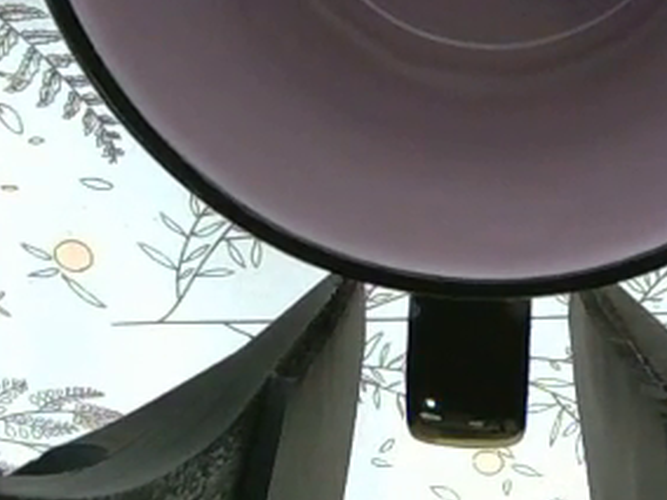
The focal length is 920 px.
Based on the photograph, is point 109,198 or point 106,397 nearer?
point 109,198

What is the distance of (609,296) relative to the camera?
4.92 inches

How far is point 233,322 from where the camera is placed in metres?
0.22

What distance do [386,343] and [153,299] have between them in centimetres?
5.3

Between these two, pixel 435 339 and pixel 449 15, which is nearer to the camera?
pixel 435 339

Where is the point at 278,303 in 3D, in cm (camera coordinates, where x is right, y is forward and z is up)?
(-1.2, 21.3, -1.2)

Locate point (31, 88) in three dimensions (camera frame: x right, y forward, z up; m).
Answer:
(-0.062, 0.199, 0.034)

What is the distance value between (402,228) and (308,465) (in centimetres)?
2.8

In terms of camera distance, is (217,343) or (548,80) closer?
(548,80)

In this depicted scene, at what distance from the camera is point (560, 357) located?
207mm

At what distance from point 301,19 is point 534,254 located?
0.06 m

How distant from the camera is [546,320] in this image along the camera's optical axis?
0.20 metres

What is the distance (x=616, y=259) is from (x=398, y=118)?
42 mm

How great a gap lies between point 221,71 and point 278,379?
0.116 ft

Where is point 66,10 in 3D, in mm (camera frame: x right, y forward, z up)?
(-25, 90, 23)

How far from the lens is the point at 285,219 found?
0.10 m

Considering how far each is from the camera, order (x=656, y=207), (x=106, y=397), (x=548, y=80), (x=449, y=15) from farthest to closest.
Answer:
(x=106, y=397) → (x=449, y=15) → (x=548, y=80) → (x=656, y=207)

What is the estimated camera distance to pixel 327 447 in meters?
0.12

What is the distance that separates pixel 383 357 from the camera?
0.704 ft

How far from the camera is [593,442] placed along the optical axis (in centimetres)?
12.3

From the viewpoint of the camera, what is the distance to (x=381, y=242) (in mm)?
100

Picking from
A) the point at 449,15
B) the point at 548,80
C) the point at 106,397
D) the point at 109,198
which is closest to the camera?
the point at 548,80

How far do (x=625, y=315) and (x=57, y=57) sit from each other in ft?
0.43
